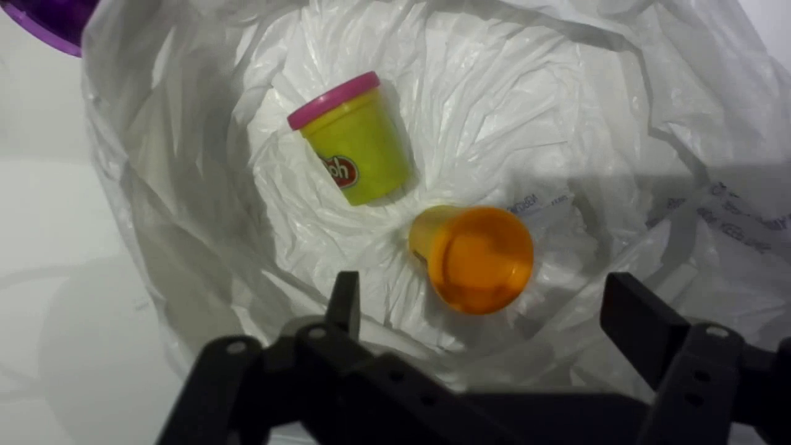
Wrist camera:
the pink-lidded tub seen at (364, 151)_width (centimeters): 4.0
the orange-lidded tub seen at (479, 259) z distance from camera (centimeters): 20.4
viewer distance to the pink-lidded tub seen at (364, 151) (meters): 0.216
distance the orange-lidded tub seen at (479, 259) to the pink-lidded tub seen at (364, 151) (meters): 0.074
